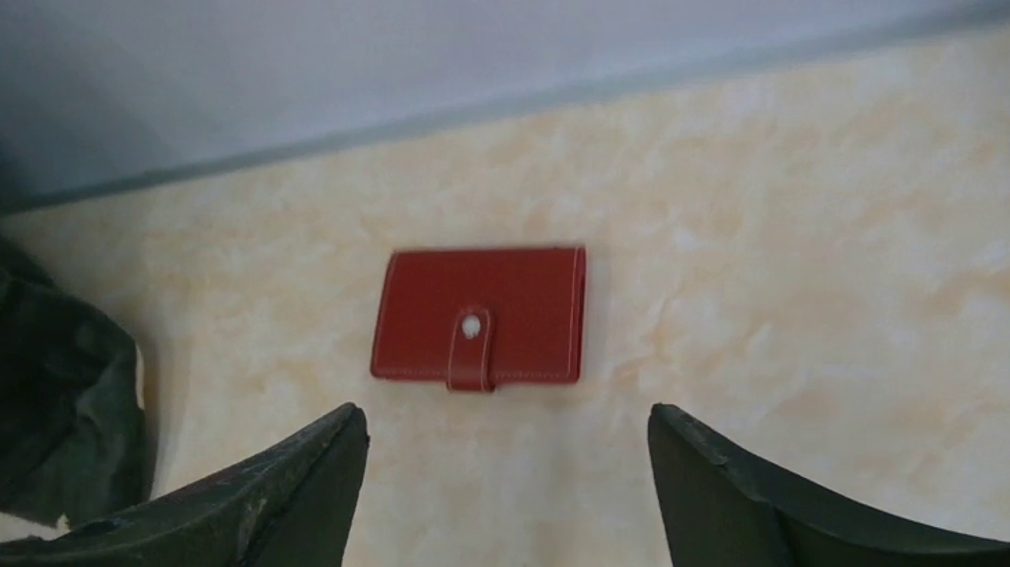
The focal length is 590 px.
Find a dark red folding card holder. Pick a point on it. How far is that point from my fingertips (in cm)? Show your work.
Where the fingertips would meet: pixel (510, 414), depth ≈ 14.9 cm
Dark red folding card holder: pixel (480, 315), depth ≈ 29.1 cm
Ahead = object depth - fingertip depth = 29.1 - 14.9 = 14.2 cm
Right of the fingertips ≈ -1.9 cm
Down from the fingertips ≈ -2.9 cm
Straight-line distance = sqrt(ahead^2 + right^2 + down^2) = sqrt(14.2^2 + (-1.9)^2 + (-2.9)^2) = 14.6 cm
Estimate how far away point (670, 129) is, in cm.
34.3
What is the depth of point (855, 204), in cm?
30.2
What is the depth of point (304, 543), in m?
0.10
